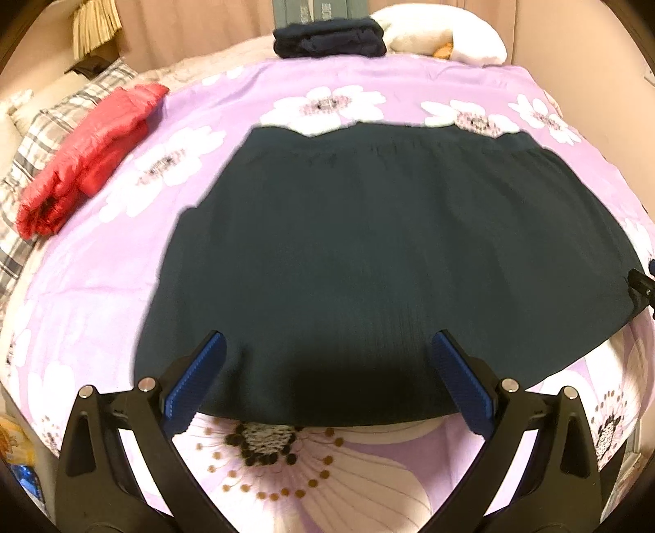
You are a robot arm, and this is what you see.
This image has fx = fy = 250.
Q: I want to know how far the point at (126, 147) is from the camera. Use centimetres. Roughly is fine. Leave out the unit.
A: 43
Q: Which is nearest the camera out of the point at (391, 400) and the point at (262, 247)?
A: point at (391, 400)
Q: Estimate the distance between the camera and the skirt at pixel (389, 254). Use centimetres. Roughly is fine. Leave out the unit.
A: 17
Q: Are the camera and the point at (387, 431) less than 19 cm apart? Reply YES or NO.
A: YES
